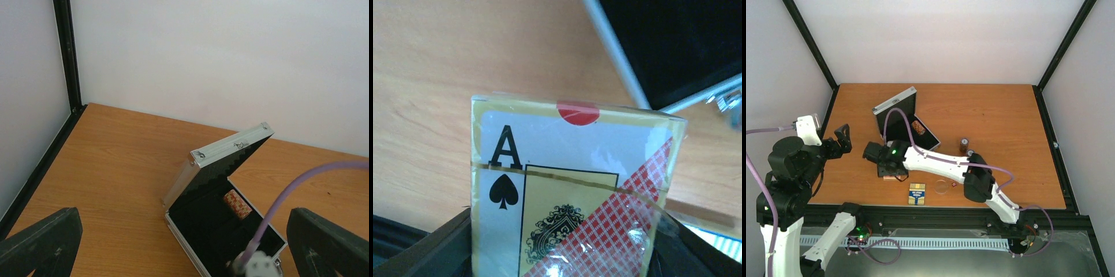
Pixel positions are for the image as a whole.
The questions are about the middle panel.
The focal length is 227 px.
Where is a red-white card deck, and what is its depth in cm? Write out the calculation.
Position in the image: (574, 190)
Edges: (471, 186), (669, 186)
Apparent size = 669 - 471 = 198 px
True size ≈ 6.2 cm
Distance from the camera = focal length × true size / apparent size = 227 × 6.2 / 198 = 7.1 cm
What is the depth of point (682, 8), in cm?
14.9
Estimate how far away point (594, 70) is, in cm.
18.5
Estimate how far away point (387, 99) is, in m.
0.224
